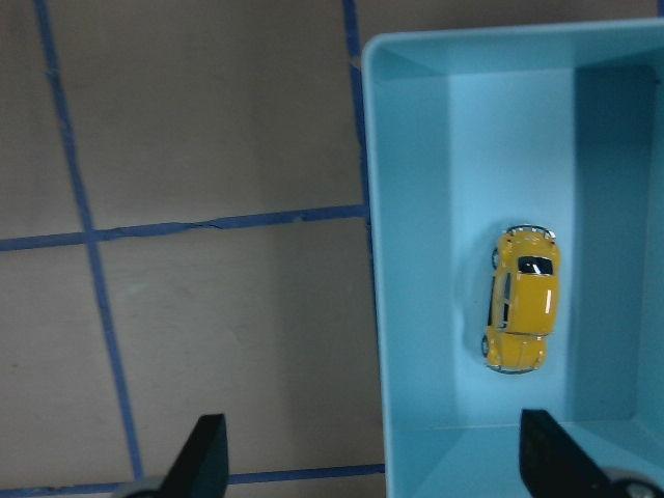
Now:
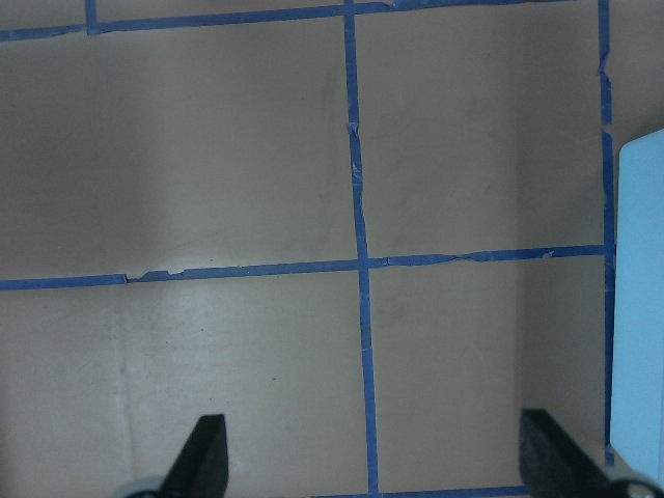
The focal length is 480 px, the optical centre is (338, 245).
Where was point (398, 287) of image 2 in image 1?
[133, 262]
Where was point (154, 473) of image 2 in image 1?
out of view
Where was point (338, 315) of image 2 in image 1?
[71, 296]
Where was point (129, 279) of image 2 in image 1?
out of view
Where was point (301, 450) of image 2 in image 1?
[55, 438]
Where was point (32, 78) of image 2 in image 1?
out of view
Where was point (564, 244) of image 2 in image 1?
[317, 205]
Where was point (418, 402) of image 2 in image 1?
[173, 384]
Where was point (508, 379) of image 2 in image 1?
[269, 357]
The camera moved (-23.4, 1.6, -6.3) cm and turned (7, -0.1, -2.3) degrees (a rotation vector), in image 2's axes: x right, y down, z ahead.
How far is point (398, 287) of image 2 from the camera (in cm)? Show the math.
Same point in image 1: (133, 262)
Lens distortion: small
With the camera's turn undone = (133, 262) rotated by (-7, 0.1, 2.3) degrees = (130, 313)
Shift in x = 130 - 398 = -268 px
Pixels from centre = 130 - 338 = -208 px
Depth = (focal length * move right - pixels from centre * move ahead) / shift = (480 * (-23.4) - (-208) * (-6.3)) / (-268) = (-11232 - 1310.4) / (-268) = -12542.4 / (-268) = 46.8 cm
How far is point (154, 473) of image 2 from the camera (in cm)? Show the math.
Same point in image 1: out of view, so can't triangulate
Depth by eye: about 48.6 cm
